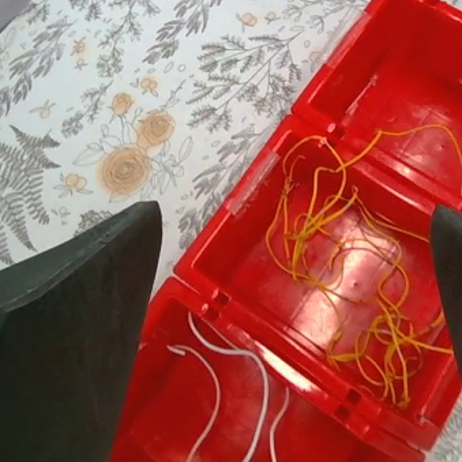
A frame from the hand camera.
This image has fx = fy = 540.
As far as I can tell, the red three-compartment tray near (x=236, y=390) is 14.0 inches from the camera.
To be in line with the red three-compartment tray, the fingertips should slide 1.6 inches to the left.
